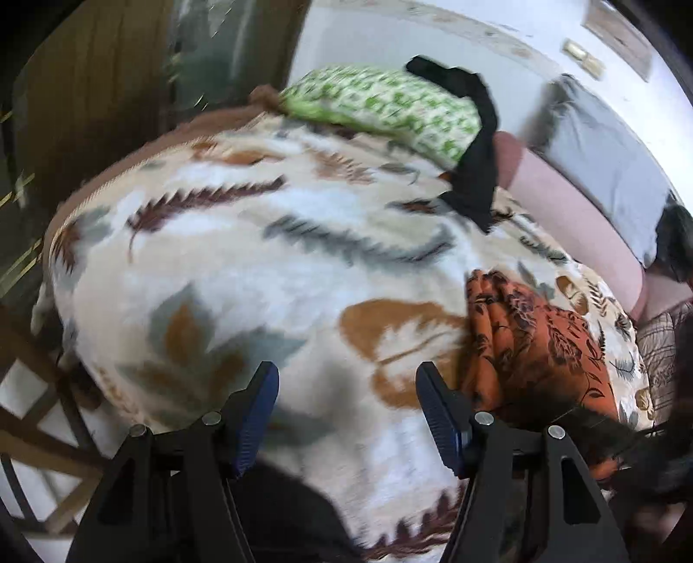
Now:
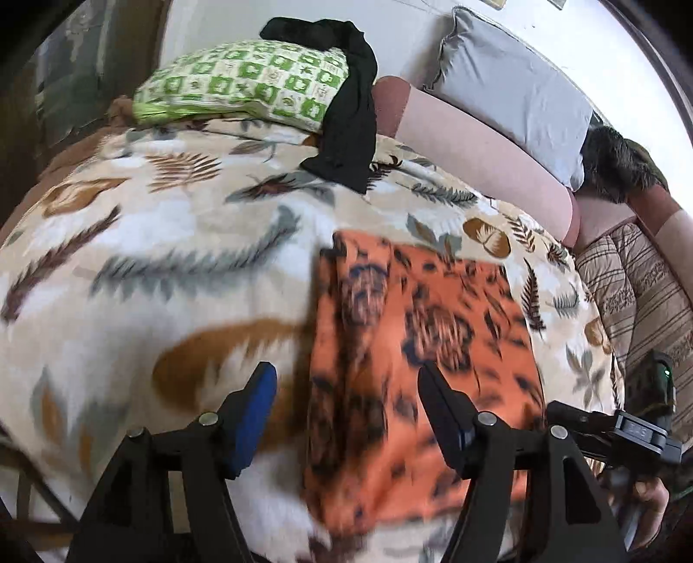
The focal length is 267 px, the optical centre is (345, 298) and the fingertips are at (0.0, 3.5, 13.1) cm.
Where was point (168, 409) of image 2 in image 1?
[351, 353]
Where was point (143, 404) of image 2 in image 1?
[323, 343]
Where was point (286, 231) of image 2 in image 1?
[445, 245]
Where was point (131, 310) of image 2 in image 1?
[314, 263]
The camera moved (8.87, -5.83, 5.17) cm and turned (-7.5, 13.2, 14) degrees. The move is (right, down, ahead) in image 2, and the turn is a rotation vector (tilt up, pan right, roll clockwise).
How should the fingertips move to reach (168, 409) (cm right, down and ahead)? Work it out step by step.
Same point in image 1: (351, 353)
Lens distortion: too large to triangulate
Depth ≈ 14.4 cm
Right of the camera ≈ -12.3 cm
Down from the camera ≈ 7.8 cm
From the fingertips = (right, down, depth) − fingertips = (-12.3, 7.8, 14.4) − (0.0, 3.5, 13.1) = (-12.3, 4.3, 1.3) cm
Between the fingers? no
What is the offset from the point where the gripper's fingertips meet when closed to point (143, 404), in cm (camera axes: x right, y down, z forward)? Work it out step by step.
Same point in image 1: (323, 343)
Lens distortion: too large to triangulate
Depth ≈ 13.7 cm
Right of the camera ≈ -14.3 cm
Down from the camera ≈ 7.6 cm
From the fingertips = (right, down, depth) − fingertips = (-14.3, 7.6, 13.7) − (0.0, 3.5, 13.1) = (-14.3, 4.1, 0.6) cm
Between the fingers? no
